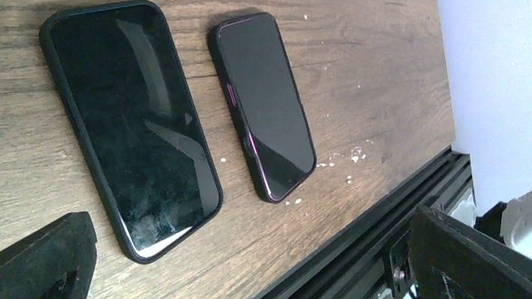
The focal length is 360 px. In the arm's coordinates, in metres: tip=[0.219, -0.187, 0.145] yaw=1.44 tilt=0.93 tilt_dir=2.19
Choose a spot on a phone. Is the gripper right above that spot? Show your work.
Phone: at (111, 54)
Going straight down, the gripper lands at: (76, 193)
Error right in the picture ≈ 0.011 m
Error up in the picture ≈ 0.077 m
Picture right, in the arm's axes = (cos(yaw), sin(yaw)) = (cos(1.44), sin(1.44)) = (0.130, 0.991)
Picture up, in the arm's axes = (-sin(yaw), cos(yaw)) = (-0.991, 0.130)
Move = error right * picture right + error up * picture up = 0.011 * (0.130, 0.991) + 0.077 * (-0.991, 0.130) = (-0.075, 0.021) m
Goal = tip + move = (0.219, -0.187) + (-0.075, 0.021) = (0.144, -0.166) m
Length of the move = sqrt((-0.075)^2 + 0.021^2) = 0.078 m
Lined up (within 0.02 m)? 0.078 >= 0.02, so no
